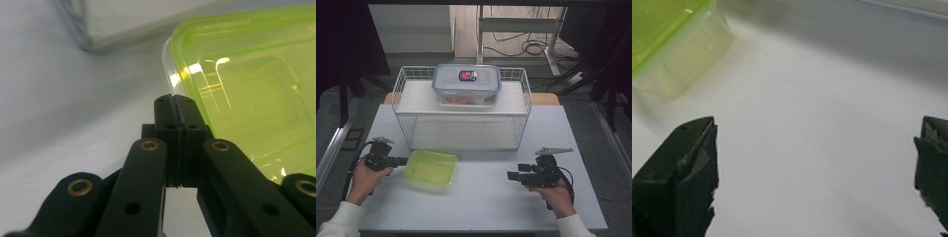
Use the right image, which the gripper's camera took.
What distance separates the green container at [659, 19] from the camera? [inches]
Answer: 11.1 inches
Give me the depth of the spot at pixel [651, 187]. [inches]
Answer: 2.7 inches
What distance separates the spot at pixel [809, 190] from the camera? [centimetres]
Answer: 19.7 centimetres
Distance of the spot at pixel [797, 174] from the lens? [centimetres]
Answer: 20.6 centimetres
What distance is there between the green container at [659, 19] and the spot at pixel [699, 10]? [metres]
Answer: 0.042 metres
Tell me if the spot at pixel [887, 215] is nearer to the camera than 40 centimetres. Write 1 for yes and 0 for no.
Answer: 1
